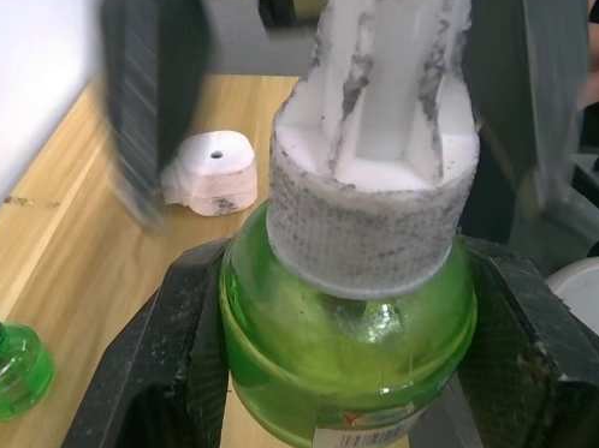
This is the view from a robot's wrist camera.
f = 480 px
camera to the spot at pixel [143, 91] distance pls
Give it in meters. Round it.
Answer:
0.07 m, roughly.
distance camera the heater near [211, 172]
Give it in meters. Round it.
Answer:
Its depth is about 0.34 m.
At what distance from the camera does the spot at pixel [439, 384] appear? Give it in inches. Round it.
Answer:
About 3 in from the camera.
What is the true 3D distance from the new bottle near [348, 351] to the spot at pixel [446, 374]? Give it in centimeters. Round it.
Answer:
Approximately 2 cm.
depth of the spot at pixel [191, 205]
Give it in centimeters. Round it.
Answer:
I'd estimate 36 cm.
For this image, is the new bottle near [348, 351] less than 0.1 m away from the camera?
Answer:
Yes.
